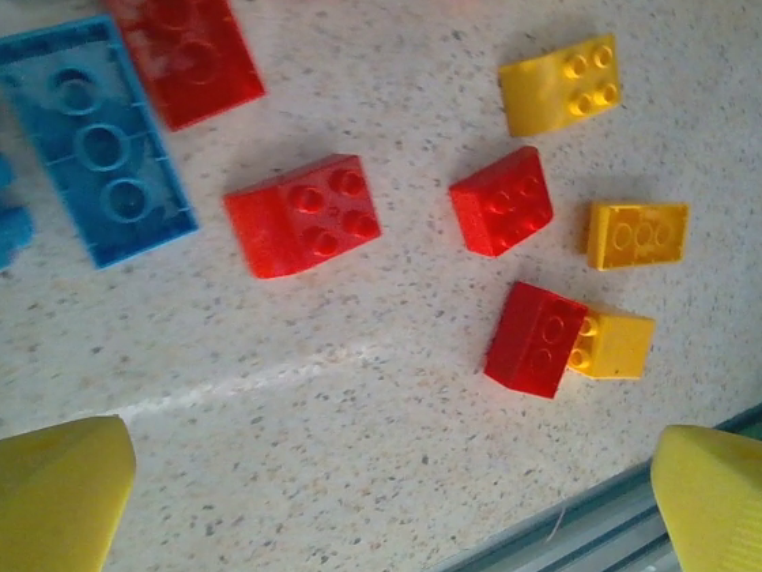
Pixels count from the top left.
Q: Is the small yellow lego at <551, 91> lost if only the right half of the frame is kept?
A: no
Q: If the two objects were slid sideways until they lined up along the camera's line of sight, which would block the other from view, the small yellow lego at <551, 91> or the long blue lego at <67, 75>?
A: the long blue lego
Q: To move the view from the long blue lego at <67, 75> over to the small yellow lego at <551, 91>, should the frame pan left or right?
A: right
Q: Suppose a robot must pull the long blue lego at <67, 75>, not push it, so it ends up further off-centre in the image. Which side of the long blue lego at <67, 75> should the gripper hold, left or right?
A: left
